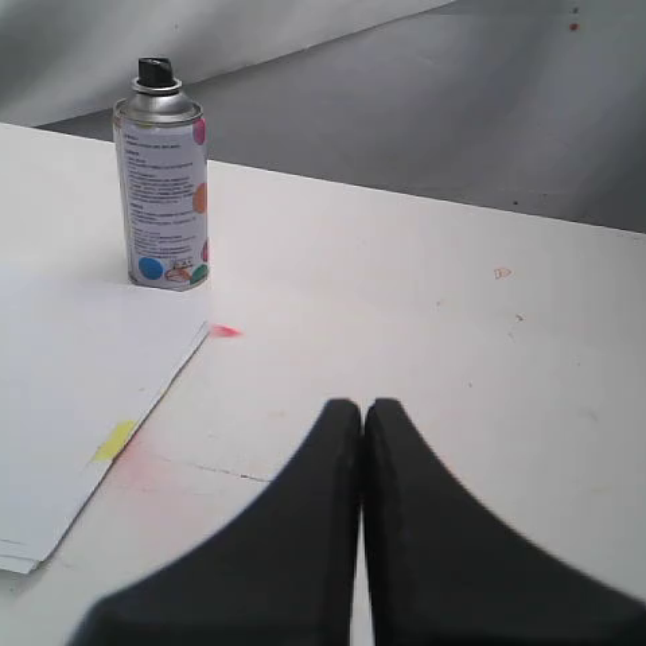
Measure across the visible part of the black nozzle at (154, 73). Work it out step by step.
Physical size ≈ 2.1 cm
Opposite edges: (139, 73), (172, 73)
Apparent size = 172 − 139 = 33 px
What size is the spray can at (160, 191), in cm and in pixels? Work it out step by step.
Physical size ≈ 16.0 cm
Opposite edges: (159, 58), (162, 287)
Apparent size = √((162 − 159)² + (287 − 58)²) = 229 px
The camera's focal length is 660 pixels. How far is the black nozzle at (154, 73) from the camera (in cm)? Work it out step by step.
Depth = focal length × physical size ÷ apparent size = 660 × 2.1 ÷ 33 = 42.0 cm
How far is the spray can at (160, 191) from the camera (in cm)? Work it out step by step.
Depth = focal length × physical size ÷ apparent size = 660 × 16.0 ÷ 229 = 46.1 cm
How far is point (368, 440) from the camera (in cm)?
10.1
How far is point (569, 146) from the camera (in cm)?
96.6
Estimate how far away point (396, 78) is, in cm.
92.6
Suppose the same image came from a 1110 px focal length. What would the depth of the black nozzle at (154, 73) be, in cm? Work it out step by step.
Depth = focal length × physical size ÷ apparent size = 1110 × 2.1 ÷ 33 = 70.6 cm
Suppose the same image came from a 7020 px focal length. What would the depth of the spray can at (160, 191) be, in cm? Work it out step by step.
Depth = focal length × physical size ÷ apparent size = 7020 × 16.0 ÷ 229 = 490.5 cm
